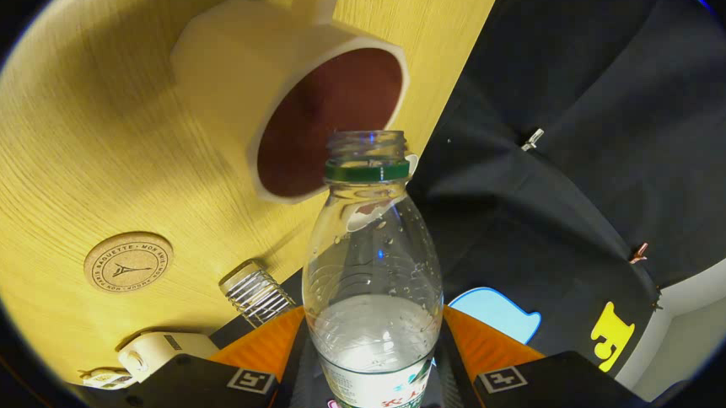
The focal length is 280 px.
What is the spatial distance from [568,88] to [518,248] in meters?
0.65

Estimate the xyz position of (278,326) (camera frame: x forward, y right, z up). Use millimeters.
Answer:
(115, -41, -67)

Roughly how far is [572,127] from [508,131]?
0.26m

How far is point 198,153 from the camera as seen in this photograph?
0.677ft

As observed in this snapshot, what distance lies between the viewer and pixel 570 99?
680mm

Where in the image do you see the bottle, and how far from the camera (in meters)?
[373,276], 0.095 meters

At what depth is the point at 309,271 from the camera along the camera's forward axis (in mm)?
107

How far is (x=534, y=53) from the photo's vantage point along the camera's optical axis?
660mm

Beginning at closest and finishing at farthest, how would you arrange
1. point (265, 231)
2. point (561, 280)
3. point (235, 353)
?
point (235, 353) → point (265, 231) → point (561, 280)

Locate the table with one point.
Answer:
(86, 133)

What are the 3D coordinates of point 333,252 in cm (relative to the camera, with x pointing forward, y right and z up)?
(9.9, -1.1, -2.0)

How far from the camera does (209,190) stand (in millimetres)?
253

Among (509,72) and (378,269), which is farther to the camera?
(509,72)

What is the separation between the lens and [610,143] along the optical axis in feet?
2.16

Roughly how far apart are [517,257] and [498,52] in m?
0.81

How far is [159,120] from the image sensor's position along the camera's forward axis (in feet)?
0.48

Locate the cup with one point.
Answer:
(293, 108)

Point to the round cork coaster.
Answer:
[128, 262]

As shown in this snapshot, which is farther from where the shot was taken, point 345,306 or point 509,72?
point 509,72

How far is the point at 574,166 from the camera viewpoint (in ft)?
2.69

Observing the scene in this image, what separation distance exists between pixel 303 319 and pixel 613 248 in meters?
1.28
